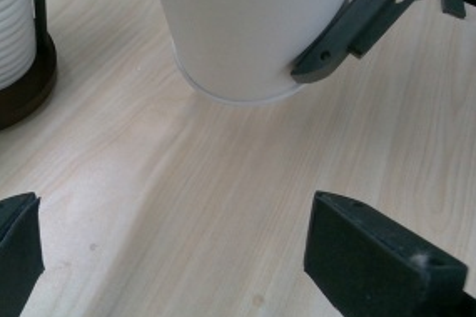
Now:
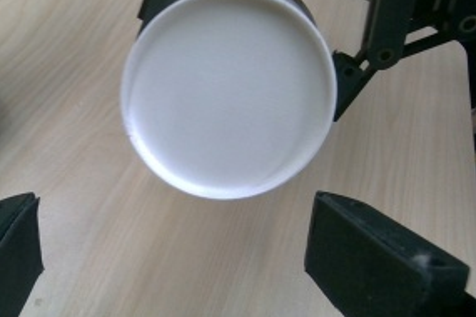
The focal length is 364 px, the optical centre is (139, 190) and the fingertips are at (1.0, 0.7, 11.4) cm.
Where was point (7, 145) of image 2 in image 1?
[68, 101]
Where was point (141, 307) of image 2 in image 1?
[192, 262]
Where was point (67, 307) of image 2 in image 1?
[121, 255]
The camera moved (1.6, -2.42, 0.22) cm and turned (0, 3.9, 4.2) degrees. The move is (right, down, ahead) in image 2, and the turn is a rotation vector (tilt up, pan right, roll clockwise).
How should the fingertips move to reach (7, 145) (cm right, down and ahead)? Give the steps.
Match in image 1: (68, 101)
Lens distortion: small
Without the rotation = (68, 101) rotated by (0, -3.9, -4.2) degrees = (35, 106)
Disparity in y = 106 - 145 = -39 px
Pixels from centre = 106 - 190 = -84 px
Depth = (focal length * move down - pixels from centre * move ahead) / disparity = (364 * (-2.42) - (-84) * 0.22) / (-39) = (-880.88 - (-18.48)) / (-39) = -862.4 / (-39) = 22.1 cm
Right of the camera = (x - centre x) * depth / focal length = (7 - 139) * 22.1 / 364 = -8.0 cm
Down from the camera = (y - centre y) * depth / focal length = (145 - 190) * 22.1 / 364 = -2.7 cm
From the fingertips = (right, down, depth) - fingertips = (-8.0, -2.7, 22.1) - (1.0, 0.7, 11.4) = (-9.0, -3.4, 10.7) cm
Would closing now pinch that exact spot? no
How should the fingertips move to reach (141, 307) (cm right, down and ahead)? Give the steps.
Match in image 1: (192, 262)
Lens distortion: small
Without the rotation = (192, 262) rotated by (0, -3.9, -4.2) degrees = (172, 258)
Disparity in y = 258 - 307 = -49 px
Pixels from centre = 258 - 190 = 68 px
Depth = (focal length * move down - pixels from centre * move ahead) / disparity = (364 * (-2.42) - 68 * 0.22) / (-49) = (-880.88 - 14.96) / (-49) = -895.84 / (-49) = 18.3 cm
Right of the camera = (x - centre x) * depth / focal length = (141 - 139) * 18.3 / 364 = 0.1 cm
Down from the camera = (y - centre y) * depth / focal length = (307 - 190) * 18.3 / 364 = 5.9 cm
From the fingertips = (right, down, depth) - fingertips = (0.1, 5.9, 18.3) - (1.0, 0.7, 11.4) = (-0.9, 5.2, 6.9) cm
Would closing now pinch that exact spot? no
